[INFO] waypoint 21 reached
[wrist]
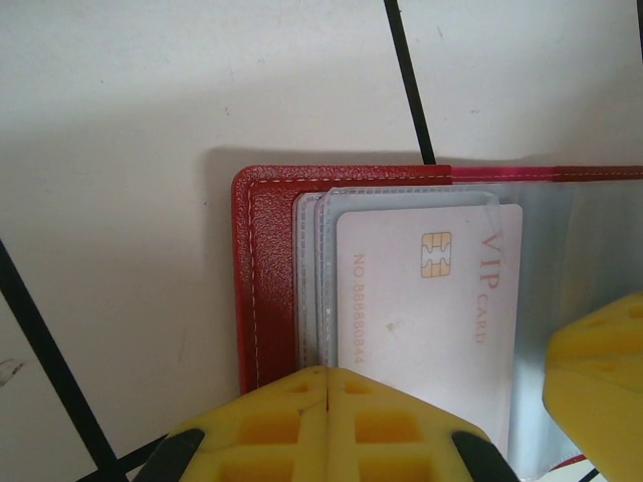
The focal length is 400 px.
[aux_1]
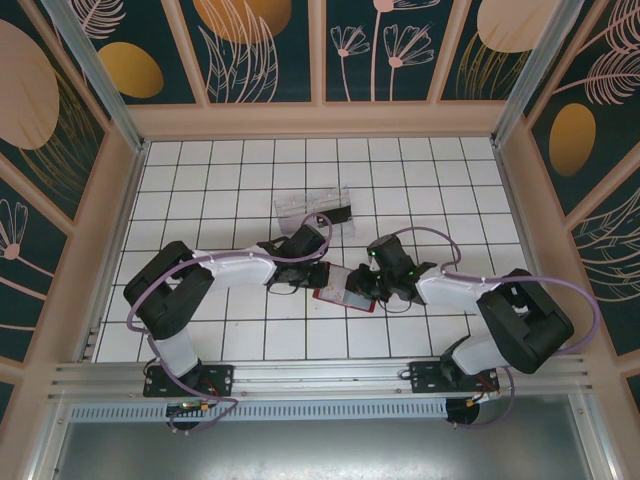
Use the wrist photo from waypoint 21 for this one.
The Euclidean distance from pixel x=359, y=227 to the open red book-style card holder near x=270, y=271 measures 2 centimetres.
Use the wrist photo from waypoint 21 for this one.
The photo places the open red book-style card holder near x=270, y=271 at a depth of 9 centimetres.
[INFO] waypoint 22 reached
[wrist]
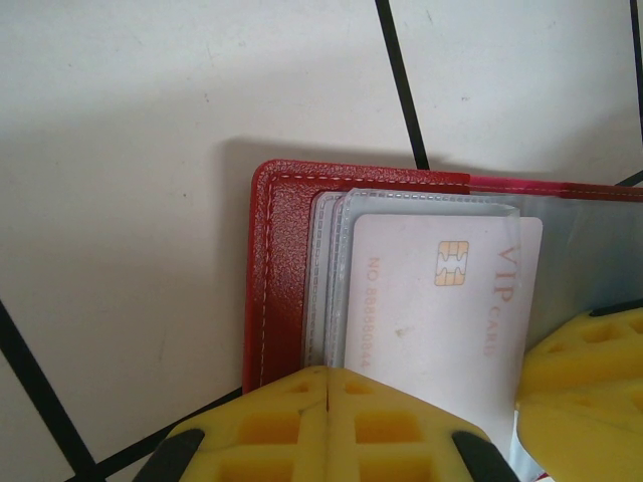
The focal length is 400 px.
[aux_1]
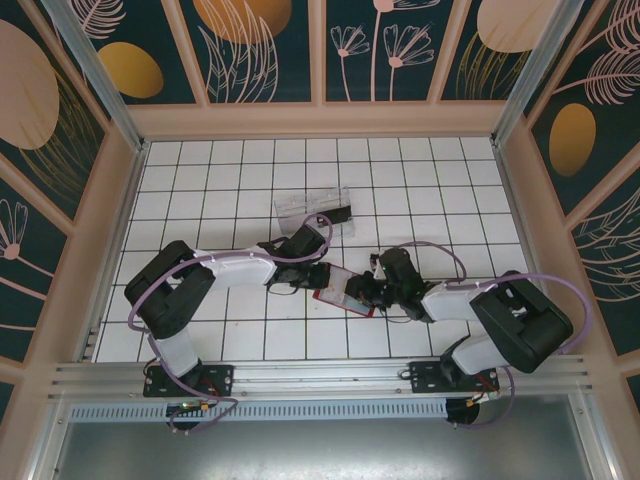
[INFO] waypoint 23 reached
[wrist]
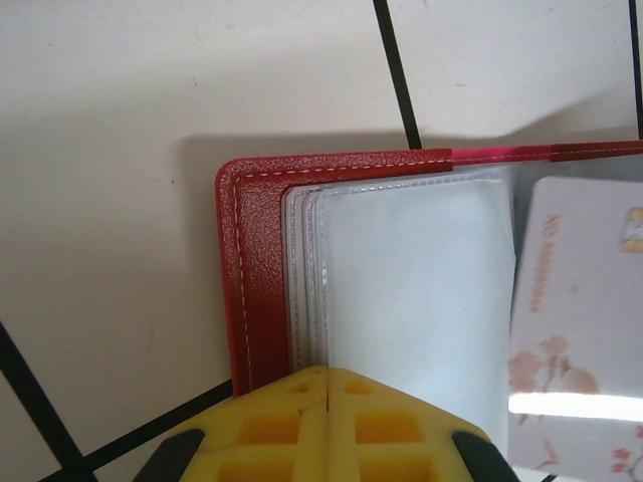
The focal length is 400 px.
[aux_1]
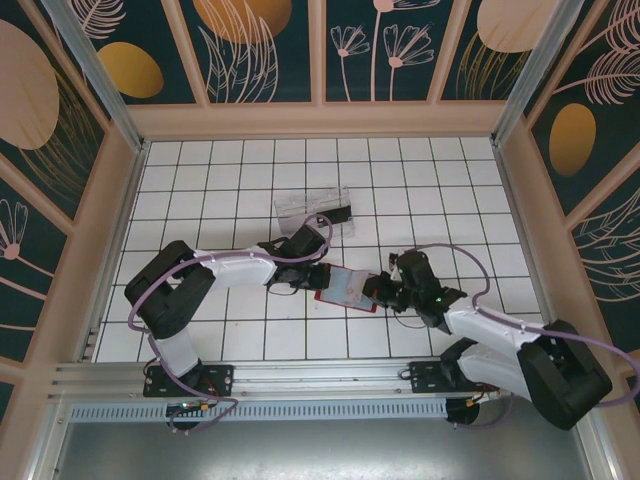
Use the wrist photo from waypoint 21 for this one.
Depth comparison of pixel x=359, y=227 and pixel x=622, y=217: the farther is pixel x=622, y=217.
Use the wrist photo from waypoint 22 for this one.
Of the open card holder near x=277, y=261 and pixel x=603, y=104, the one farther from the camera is pixel x=603, y=104.
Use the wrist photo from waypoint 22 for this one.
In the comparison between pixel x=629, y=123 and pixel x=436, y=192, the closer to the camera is pixel x=436, y=192.
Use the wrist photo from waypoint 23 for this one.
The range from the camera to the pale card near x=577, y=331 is 11 centimetres.
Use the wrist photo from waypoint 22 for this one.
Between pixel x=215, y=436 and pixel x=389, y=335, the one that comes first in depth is pixel x=215, y=436.
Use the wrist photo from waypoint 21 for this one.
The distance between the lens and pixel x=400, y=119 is 10 centimetres.
